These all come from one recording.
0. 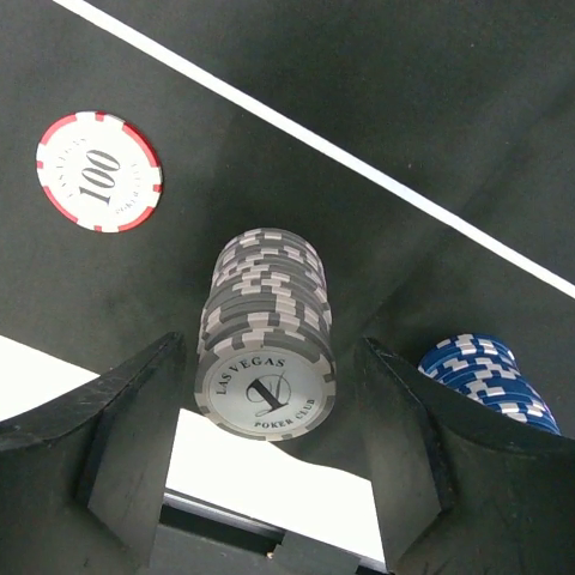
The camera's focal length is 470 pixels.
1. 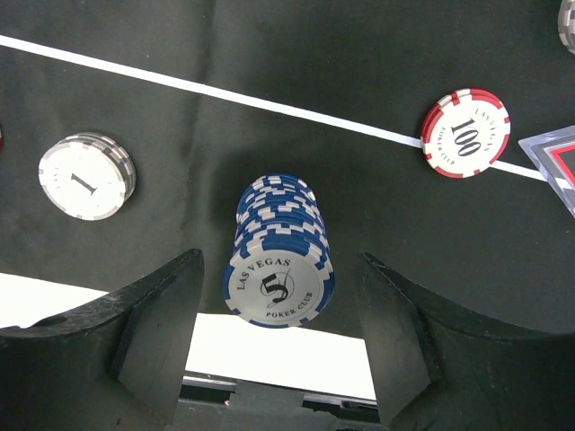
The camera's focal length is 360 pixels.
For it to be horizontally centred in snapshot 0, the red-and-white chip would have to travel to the right.
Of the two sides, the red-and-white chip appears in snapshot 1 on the right.
